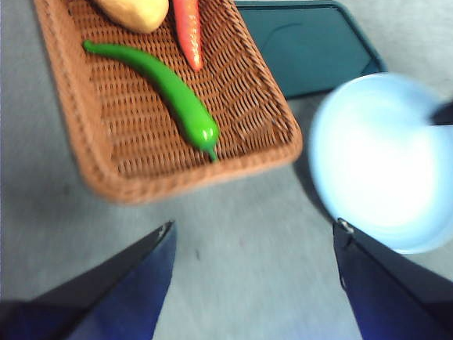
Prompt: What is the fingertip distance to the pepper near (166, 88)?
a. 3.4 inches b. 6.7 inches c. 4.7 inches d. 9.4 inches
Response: d

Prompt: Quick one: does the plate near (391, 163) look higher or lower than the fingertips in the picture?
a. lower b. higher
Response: b

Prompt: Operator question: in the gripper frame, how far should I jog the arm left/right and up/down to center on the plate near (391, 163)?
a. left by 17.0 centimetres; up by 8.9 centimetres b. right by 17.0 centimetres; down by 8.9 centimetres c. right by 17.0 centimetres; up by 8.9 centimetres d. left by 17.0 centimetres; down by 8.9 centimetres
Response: b

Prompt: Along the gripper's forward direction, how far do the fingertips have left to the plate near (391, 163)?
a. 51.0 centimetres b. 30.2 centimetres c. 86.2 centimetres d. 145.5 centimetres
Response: b

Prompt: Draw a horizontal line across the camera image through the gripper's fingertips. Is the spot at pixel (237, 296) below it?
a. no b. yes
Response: b

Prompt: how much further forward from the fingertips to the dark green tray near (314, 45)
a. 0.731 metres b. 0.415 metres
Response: b

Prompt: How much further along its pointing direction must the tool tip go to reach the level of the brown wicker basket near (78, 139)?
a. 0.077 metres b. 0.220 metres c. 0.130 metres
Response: c

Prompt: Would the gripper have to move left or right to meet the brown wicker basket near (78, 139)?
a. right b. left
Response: b

